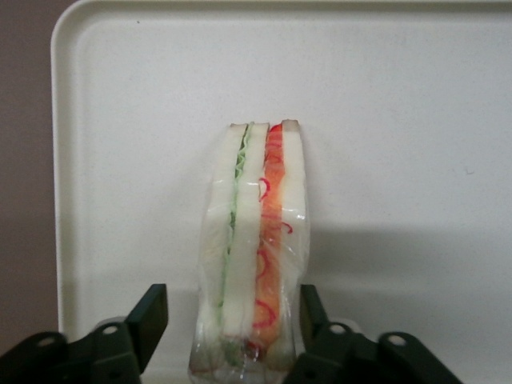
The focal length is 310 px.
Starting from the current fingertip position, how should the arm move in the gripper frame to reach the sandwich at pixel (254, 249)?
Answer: 0.4 inches right, then 1.3 inches up, then 0.7 inches back
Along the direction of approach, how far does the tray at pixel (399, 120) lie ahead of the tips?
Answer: Around 2.3 inches
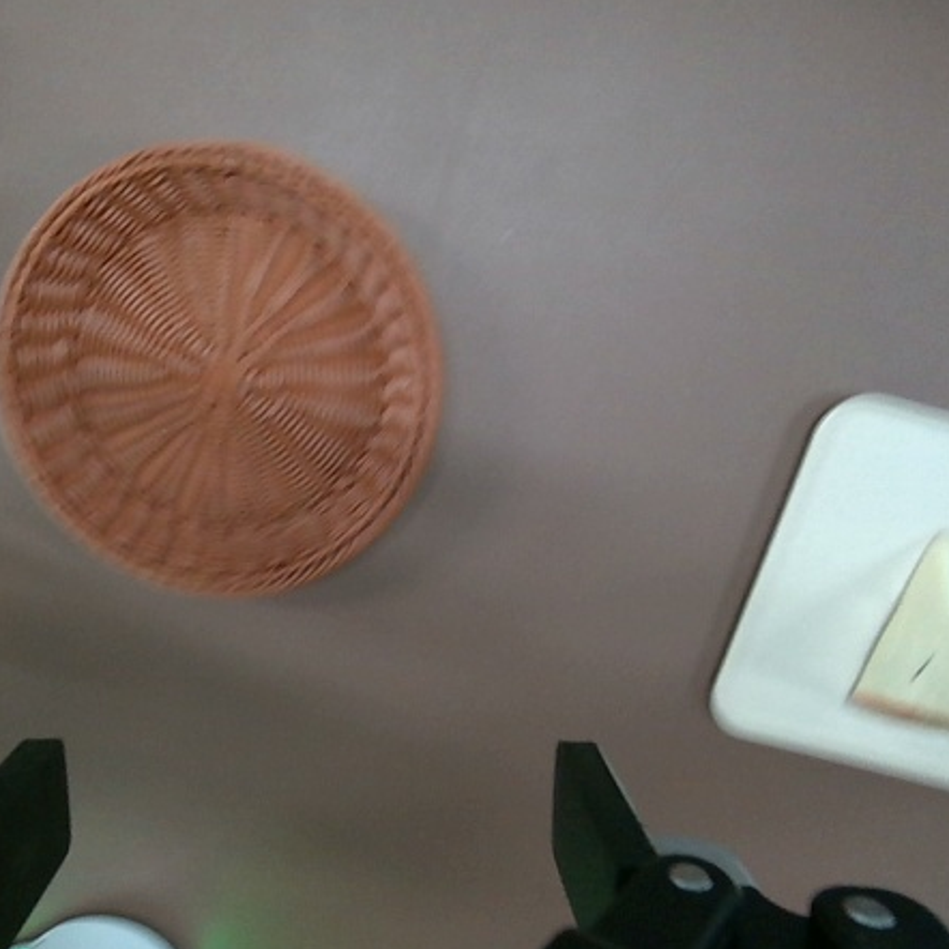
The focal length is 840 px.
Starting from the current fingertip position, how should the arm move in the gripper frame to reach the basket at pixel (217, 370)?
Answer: 3.8 inches left, then 2.5 inches up, then 16.8 inches forward
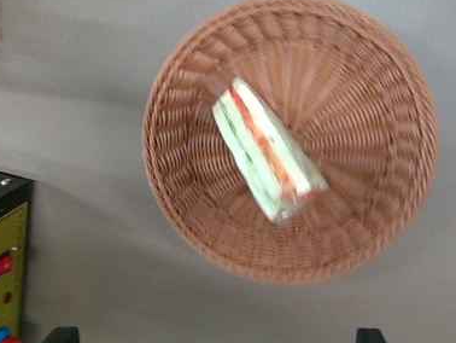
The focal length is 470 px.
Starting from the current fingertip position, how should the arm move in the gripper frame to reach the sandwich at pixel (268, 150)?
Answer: 1.0 inches right, then 1.5 inches up, then 10.7 inches forward
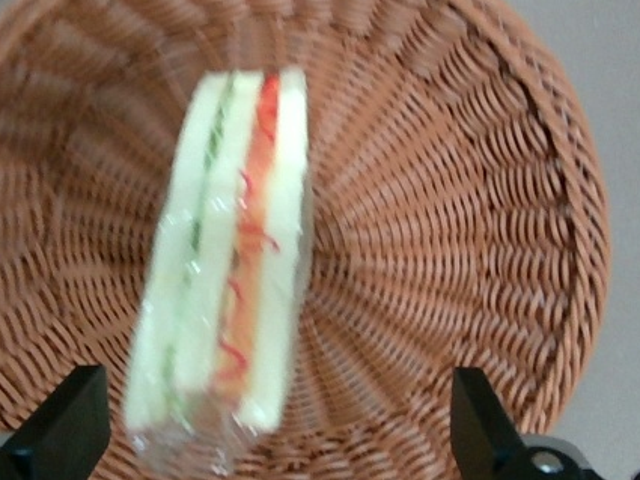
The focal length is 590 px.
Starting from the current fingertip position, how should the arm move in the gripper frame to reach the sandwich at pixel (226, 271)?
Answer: 0.9 inches left, then 0.7 inches up, then 1.5 inches forward
